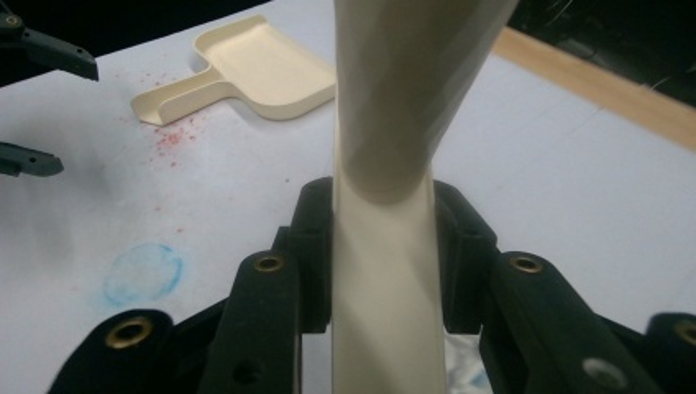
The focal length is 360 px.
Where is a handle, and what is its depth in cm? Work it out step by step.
Location: (178, 99)
Edge pixels: (138, 115), (225, 80)
Size in pixels = sqrt((225 - 138)**2 + (115 - 80)**2) = 94 px
Real size ~ 8.3 cm
Depth = focal length * real size / size in pixels = 360 * 8.3 / 94 = 31.8 cm
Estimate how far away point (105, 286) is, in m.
0.23
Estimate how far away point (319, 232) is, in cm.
7.9
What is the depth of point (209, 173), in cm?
28.3
